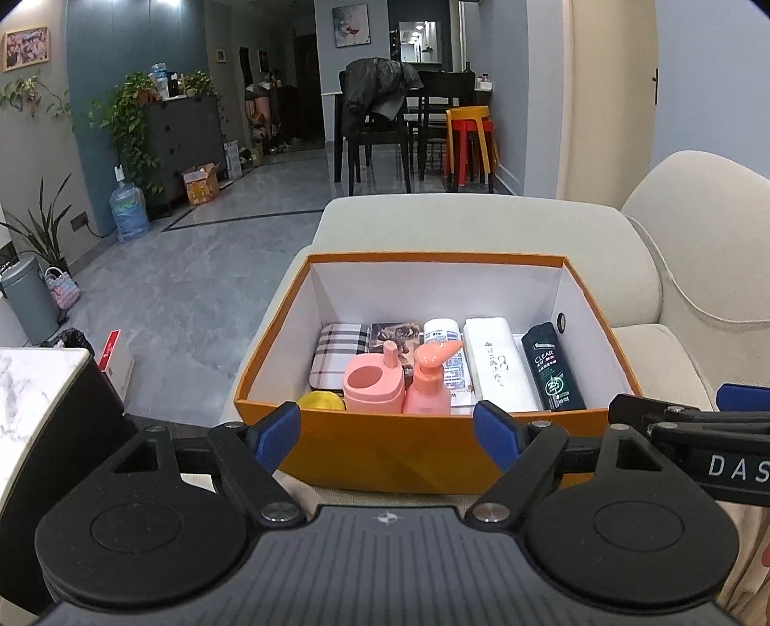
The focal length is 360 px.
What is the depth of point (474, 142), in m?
2.11
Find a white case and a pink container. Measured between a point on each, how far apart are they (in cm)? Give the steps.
White case: pixel (501, 366), depth ≈ 36.9 cm
Pink container: pixel (373, 388), depth ≈ 29.1 cm
Difference across the image ≈ 13.1 cm
Depth difference = 36.9 - 29.1 = 7.8 cm
Straight-line distance = sqrt(difference across the image^2 + depth difference^2) = sqrt(13.1^2 + 7.8^2) = 15.2 cm
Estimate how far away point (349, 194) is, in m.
2.29
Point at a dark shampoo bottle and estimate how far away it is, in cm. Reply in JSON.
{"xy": [554, 369], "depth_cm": 35.6}
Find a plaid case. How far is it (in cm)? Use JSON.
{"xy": [337, 349], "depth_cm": 40.5}
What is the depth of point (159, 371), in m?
1.05
